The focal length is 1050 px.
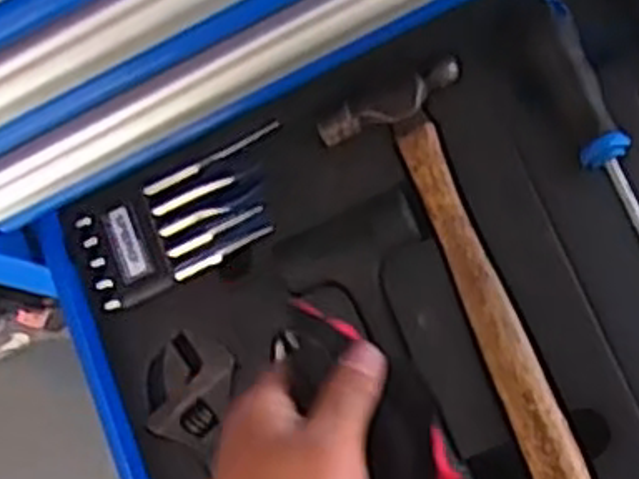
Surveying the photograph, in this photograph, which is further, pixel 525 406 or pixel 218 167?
pixel 218 167

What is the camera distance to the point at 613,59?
2.016 feet

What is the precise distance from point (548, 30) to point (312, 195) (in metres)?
0.177

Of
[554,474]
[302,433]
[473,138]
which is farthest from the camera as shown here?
[473,138]

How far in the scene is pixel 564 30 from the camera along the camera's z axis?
0.626m

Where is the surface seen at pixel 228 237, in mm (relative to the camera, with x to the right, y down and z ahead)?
(-57, -1, 679)

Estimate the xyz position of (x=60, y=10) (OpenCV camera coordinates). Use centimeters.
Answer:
(-11.9, -10.6, 51.1)

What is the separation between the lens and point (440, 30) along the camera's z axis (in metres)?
0.650

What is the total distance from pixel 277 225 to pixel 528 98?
175mm

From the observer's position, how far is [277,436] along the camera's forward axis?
439mm

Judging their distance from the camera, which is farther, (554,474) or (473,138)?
(473,138)

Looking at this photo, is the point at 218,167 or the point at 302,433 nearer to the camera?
the point at 302,433

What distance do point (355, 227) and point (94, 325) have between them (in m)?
0.180

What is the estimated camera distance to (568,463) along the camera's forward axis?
56.5 cm

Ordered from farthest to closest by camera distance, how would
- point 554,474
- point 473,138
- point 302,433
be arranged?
point 473,138 > point 554,474 > point 302,433

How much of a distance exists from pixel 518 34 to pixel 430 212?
122mm

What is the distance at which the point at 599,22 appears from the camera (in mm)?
620

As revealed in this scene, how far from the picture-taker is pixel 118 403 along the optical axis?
66.8cm

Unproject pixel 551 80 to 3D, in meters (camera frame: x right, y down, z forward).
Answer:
(0.140, -0.096, 0.623)

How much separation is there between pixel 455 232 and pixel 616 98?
0.124 m

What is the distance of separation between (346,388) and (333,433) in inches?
1.01

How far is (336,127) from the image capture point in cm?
66.1

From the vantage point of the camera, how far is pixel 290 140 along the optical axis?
672mm
